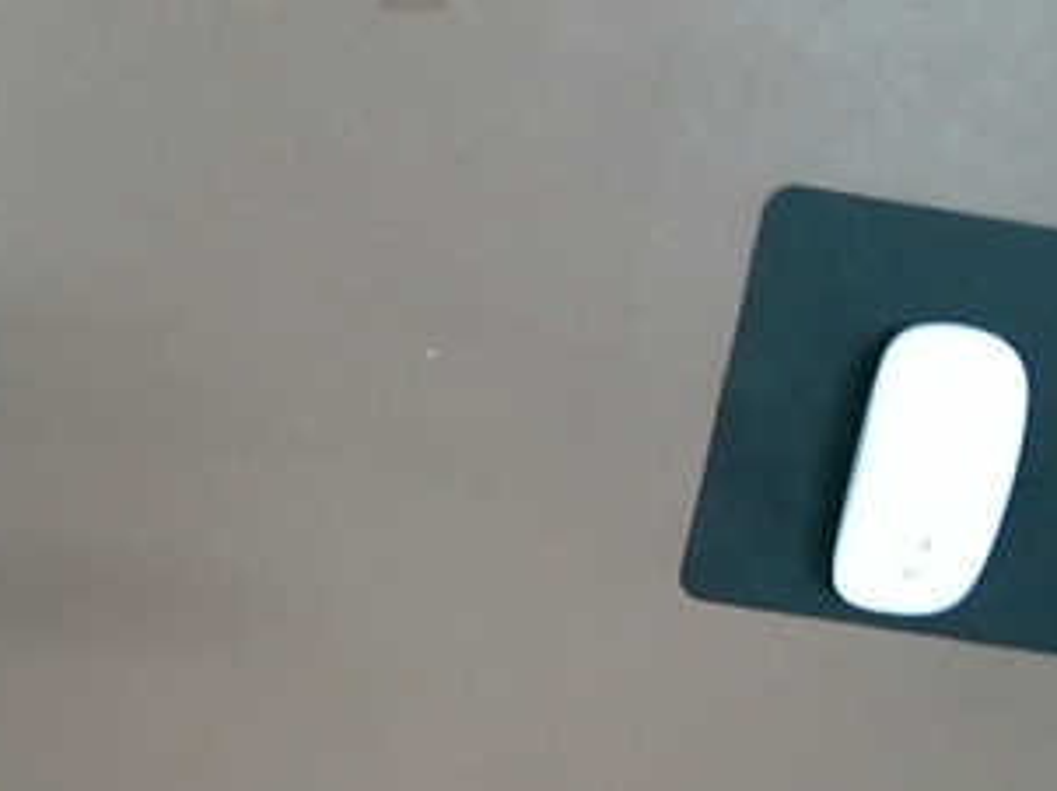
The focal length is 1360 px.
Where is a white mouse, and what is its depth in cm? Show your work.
Location: (946, 414)
Opposite edges: (897, 615), (970, 326)
Size in the image = sqrt((970 - 897)^2 + (615 - 326)^2) = 298 px
Physical size ≈ 11.1 cm
Distance from the camera = focal length * physical size / size in the image = 1360 * 11.1 / 298 = 50.7 cm
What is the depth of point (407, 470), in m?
0.528
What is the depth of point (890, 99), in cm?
48.3
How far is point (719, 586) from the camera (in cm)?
53.9
